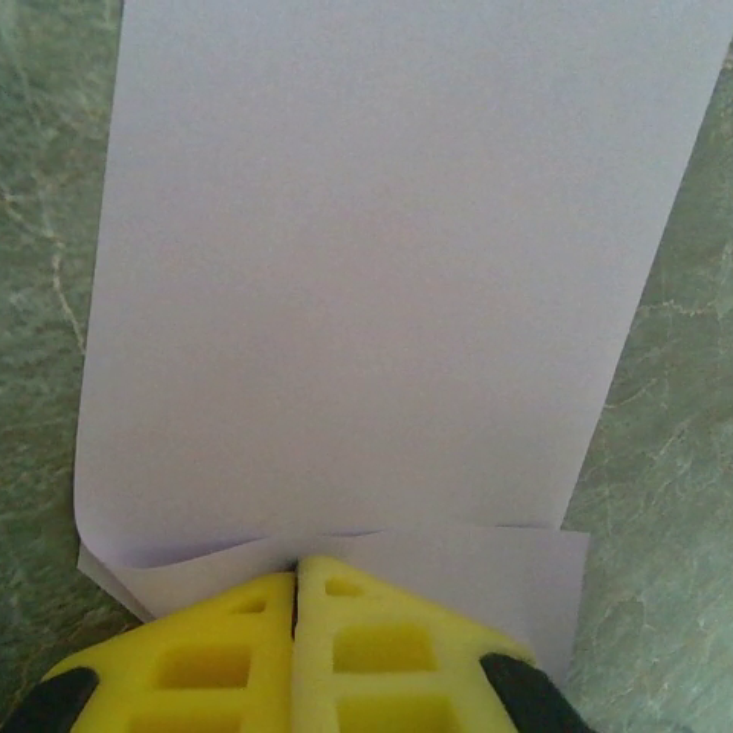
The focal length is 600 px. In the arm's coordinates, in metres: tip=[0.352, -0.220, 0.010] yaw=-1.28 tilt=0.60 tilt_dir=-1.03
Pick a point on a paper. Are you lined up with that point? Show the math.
Paper: pixel (384, 217)
Where the gripper would land, going straight down: (303, 590)
Error right in the picture: about 0.013 m
Error up in the picture: about 0.055 m
Picture right, in the arm's axes = (cos(yaw), sin(yaw)) = (cos(-1.28), sin(-1.28)) = (0.287, -0.958)
Picture up, in the arm's axes = (-sin(yaw), cos(yaw)) = (0.958, 0.287)
Move = error right * picture right + error up * picture up = 0.013 * (0.287, -0.958) + 0.055 * (0.958, 0.287) = (0.056, 0.003) m
Goal = tip + move = (0.352, -0.220) + (0.056, 0.003) = (0.408, -0.217) m
Length of the move = sqrt(0.056^2 + 0.003^2) = 0.056 m
Lined up (within 0.02 m)? 0.056 >= 0.02, so no
